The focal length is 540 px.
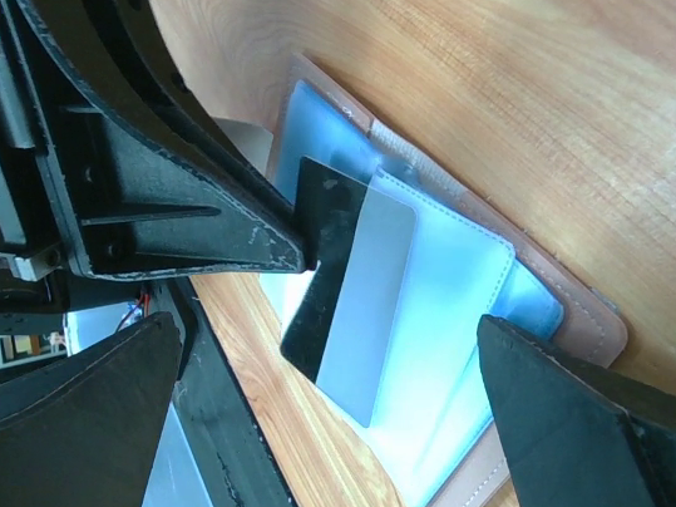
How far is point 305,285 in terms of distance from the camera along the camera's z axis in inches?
8.18

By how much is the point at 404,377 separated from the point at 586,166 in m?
0.09

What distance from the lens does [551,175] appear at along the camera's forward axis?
13.3cm

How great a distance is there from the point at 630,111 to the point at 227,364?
0.900ft

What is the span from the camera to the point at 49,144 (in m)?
0.17

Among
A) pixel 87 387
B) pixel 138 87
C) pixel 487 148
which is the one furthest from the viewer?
pixel 138 87

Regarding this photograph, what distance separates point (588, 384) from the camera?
3.61 inches

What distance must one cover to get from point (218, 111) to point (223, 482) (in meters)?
0.24

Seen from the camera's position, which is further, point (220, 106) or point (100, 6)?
point (220, 106)

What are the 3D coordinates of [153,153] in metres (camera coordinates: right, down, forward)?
(-0.063, -0.034, 0.184)

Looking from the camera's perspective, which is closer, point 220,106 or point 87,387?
point 87,387

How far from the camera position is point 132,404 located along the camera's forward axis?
11.0 cm

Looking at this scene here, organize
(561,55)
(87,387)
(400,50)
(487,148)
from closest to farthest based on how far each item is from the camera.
(87,387)
(561,55)
(487,148)
(400,50)

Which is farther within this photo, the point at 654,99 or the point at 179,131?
the point at 179,131

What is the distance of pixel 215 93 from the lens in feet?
0.96

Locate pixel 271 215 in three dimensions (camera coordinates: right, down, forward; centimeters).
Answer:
(-2.3, -1.3, 18.9)

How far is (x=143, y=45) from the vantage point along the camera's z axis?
0.634 feet

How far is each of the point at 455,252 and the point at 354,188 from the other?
41mm

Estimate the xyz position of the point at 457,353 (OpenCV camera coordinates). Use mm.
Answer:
(35, 30, 159)

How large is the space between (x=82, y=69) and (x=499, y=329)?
0.14 meters

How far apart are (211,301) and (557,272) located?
248 millimetres

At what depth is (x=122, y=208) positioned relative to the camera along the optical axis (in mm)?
193

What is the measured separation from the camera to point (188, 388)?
394 millimetres
